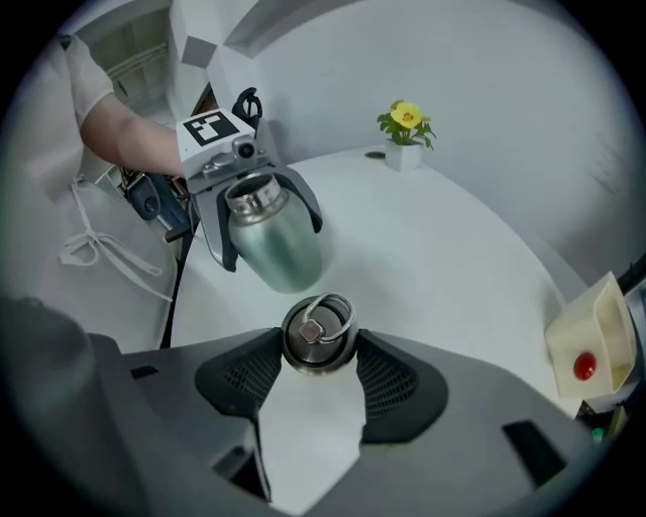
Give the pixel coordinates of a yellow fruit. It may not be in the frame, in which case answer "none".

none

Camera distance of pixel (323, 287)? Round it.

around 7 inches

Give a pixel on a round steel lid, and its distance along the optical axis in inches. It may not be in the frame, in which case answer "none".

(319, 330), 3 inches

